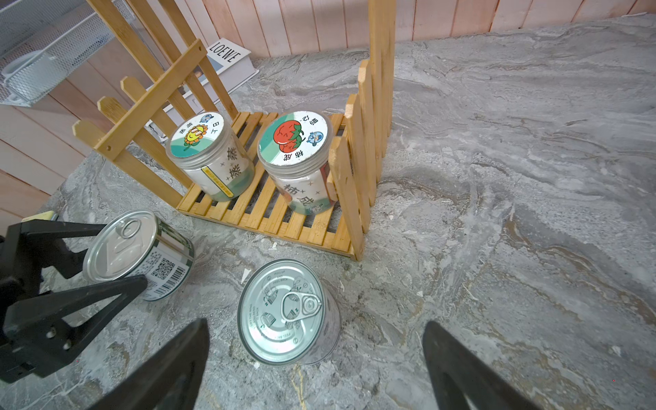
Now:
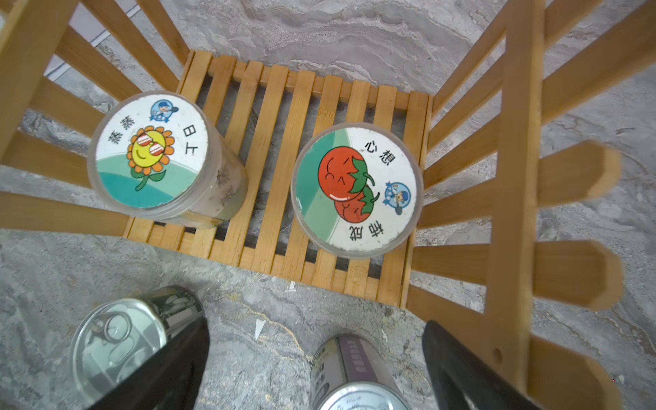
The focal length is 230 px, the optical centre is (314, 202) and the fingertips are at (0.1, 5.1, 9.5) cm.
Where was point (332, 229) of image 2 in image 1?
[275, 157]
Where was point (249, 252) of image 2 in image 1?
[246, 216]
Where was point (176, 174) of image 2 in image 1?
[204, 142]
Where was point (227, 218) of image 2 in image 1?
[236, 193]
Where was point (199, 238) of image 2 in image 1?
[218, 207]
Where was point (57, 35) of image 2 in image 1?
[170, 90]
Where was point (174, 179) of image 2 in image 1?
[202, 144]
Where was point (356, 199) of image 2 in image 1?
[292, 142]
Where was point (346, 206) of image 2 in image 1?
[285, 146]
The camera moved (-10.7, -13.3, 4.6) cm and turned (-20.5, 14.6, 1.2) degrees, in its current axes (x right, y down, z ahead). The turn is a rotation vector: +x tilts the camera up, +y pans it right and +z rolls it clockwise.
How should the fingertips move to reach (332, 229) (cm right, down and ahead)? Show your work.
In image 1: (275, 157)
Lens distortion: small
With the camera's turn undone = (275, 157) rotated by (20.5, -14.6, -1.2) degrees = (196, 53)
Disparity in y = 53 - 229 = -176 px
Pixels from centre = 53 - 202 = -149 px
Depth = (focal length * move down - pixels from centre * move ahead) / disparity = (230 * (-13.3) - (-149) * 4.6) / (-176) = (-3059 - (-685.4)) / (-176) = -2373.6 / (-176) = 13.5 cm
Right of the camera = (x - centre x) * depth / focal length = (332 - 314) * 13.5 / 230 = 1.1 cm
Down from the camera = (y - centre y) * depth / focal length = (229 - 202) * 13.5 / 230 = 1.6 cm
Offset = (right, down, depth) - fingertips = (1.1, 1.6, 13.5) - (0.1, 5.1, 9.5) = (1.0, -3.5, 4.0) cm
If I closed now, would that point be between the fingertips? no
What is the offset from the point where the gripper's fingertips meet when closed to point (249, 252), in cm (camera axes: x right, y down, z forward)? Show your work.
In image 1: (246, 216)
Lens distortion: small
With the camera's turn undone = (246, 216) rotated by (20.5, -14.6, -1.2) degrees = (169, 130)
Disparity in y = 130 - 252 = -122 px
Pixels from centre = 130 - 202 = -72 px
Depth = (focal length * move down - pixels from centre * move ahead) / disparity = (230 * (-13.3) - (-72) * 4.6) / (-122) = (-3059 - (-331.2)) / (-122) = -2727.8 / (-122) = 22.4 cm
Right of the camera ~ -6.4 cm
Down from the camera ~ 4.6 cm
Offset = (right, down, depth) - fingertips = (-6.4, 4.6, 22.4) - (0.1, 5.1, 9.5) = (-6.5, -0.5, 12.9) cm
If I closed now, would that point be between the fingertips? no
